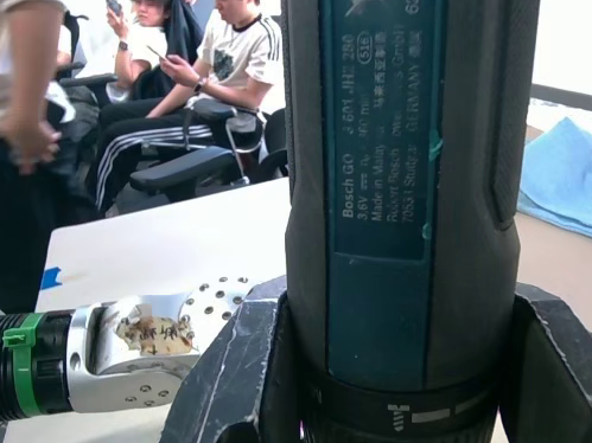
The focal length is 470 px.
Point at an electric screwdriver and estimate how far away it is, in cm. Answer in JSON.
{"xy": [406, 136], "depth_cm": 5.8}
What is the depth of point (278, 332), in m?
0.070
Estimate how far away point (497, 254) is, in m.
0.065
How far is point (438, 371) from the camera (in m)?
0.068
